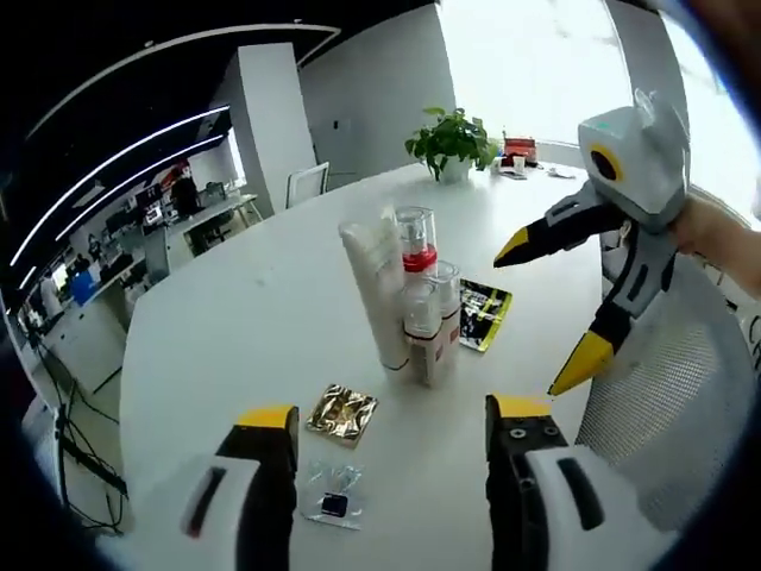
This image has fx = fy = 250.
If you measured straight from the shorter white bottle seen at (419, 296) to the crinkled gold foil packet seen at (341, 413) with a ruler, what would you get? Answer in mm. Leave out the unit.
154
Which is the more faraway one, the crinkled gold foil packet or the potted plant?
potted plant
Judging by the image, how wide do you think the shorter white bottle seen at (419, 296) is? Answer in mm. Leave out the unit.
29
